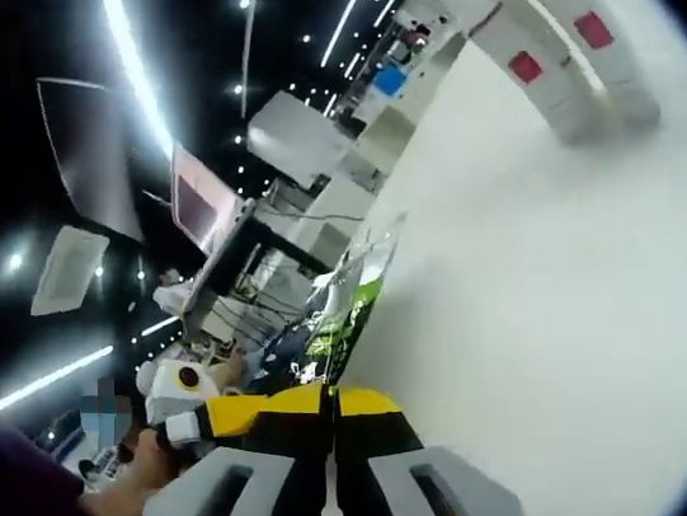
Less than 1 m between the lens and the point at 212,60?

No.

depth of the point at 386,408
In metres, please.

~0.09 m.

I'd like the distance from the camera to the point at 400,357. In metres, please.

~0.15 m.

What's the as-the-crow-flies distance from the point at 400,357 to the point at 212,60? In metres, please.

~3.64 m.

